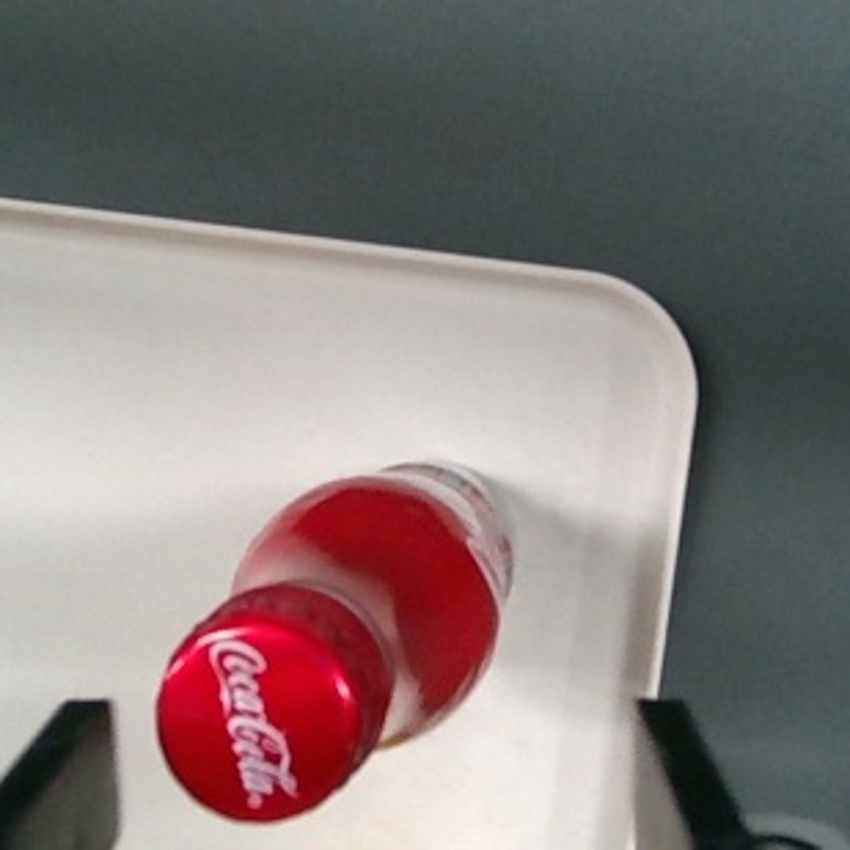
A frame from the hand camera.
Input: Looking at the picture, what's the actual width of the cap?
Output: 1.2 inches
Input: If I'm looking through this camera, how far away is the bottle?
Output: 5.1 inches
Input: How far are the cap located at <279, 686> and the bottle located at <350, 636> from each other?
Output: 0.4 inches
